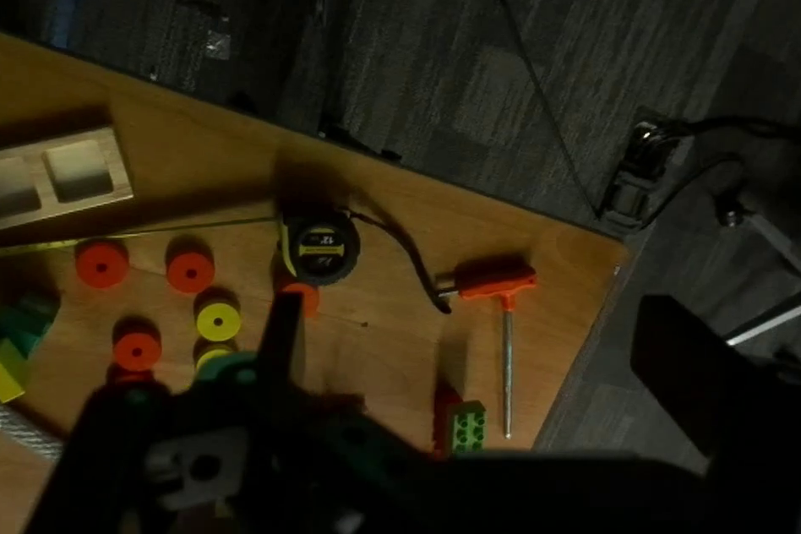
The orange-red disc located at (103,256) is roughly 4 centimeters across.
